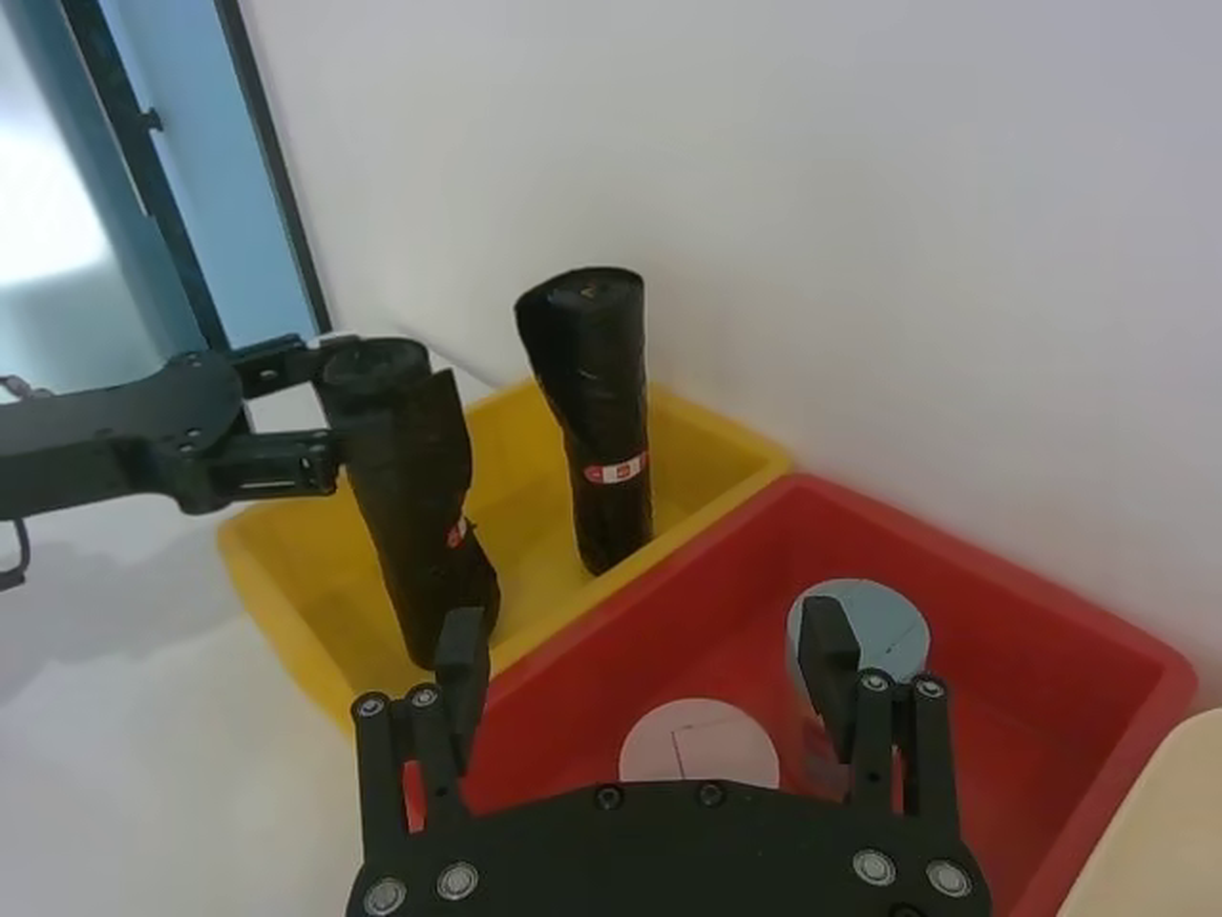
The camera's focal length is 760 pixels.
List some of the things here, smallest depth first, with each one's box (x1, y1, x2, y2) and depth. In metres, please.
beige plastic bin: [1060, 711, 1222, 917]; 0.254 m
red plastic bin: [466, 476, 1195, 917]; 0.296 m
yellow plastic bin: [220, 382, 790, 730]; 0.410 m

